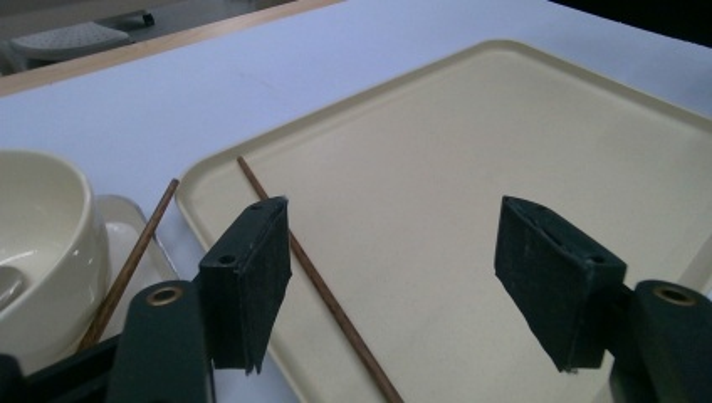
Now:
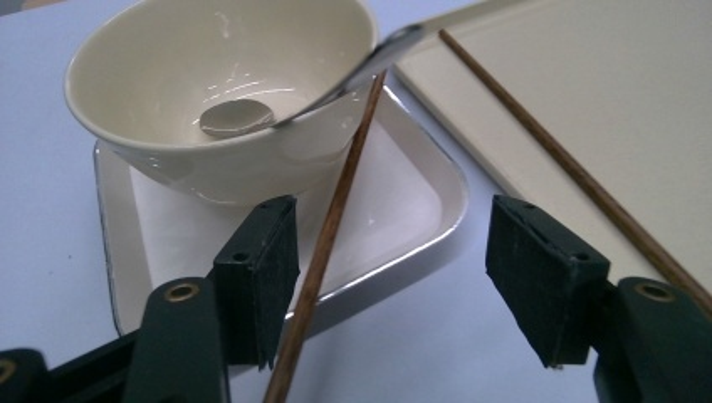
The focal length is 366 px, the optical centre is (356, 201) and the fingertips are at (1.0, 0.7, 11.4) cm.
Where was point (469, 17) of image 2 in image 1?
[268, 141]
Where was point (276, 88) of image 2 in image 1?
[18, 253]
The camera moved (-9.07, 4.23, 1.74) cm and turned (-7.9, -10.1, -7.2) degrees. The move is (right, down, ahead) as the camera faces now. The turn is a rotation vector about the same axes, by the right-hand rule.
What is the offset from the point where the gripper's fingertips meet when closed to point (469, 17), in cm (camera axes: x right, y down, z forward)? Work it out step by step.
Same point in image 1: (268, 141)
Lens distortion: small
With the camera's turn undone = (268, 141) rotated by (7.9, 10.1, 7.2) degrees = (344, 83)
Shift in x = 344 − 469 = -125 px
Pixels from centre = 344 − 356 = -12 px
Depth = (focal length × move right − pixels from centre × move ahead) / shift = (366 × (-9.07) − (-12) × 1.74) / (-125) = (-3319.62 − (-20.88)) / (-125) = -3298.74 / (-125) = 26.4 cm
Right of the camera = (x − centre x) × depth / focal length = (469 − 356) × 26.4 / 366 = 8.2 cm
Down from the camera = (y − centre y) × depth / focal length = (17 − 201) × 26.4 / 366 = -13.3 cm
Offset = (right, down, depth) − fingertips = (8.2, -13.3, 26.4) − (1.0, 0.7, 11.4) = (7.2, -14.0, 15.0) cm
Between the fingers? no
